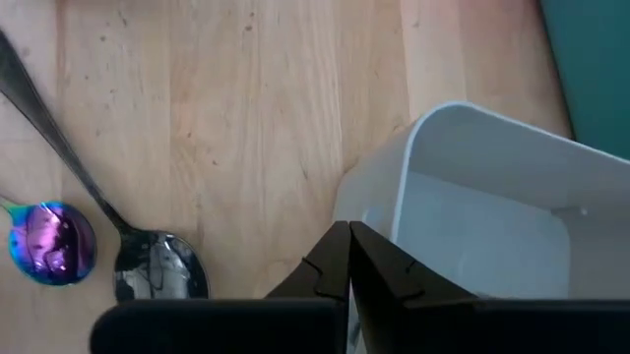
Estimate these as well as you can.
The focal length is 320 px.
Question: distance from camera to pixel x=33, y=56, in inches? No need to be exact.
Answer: 6 in

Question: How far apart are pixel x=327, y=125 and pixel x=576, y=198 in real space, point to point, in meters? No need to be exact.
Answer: 0.16 m

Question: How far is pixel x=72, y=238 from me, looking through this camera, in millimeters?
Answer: 129 mm

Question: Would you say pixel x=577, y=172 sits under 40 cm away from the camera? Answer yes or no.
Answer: yes

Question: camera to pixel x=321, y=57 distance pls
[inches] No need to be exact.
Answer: 7 in

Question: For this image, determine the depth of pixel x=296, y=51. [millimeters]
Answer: 186 mm

